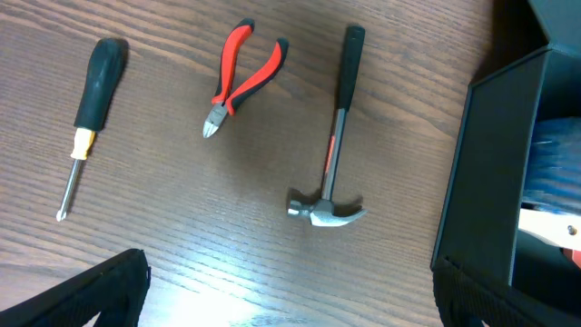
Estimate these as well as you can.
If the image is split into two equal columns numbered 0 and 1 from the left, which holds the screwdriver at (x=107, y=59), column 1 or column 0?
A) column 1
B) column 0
B
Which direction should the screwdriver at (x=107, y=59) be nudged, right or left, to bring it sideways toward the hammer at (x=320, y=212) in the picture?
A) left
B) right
B
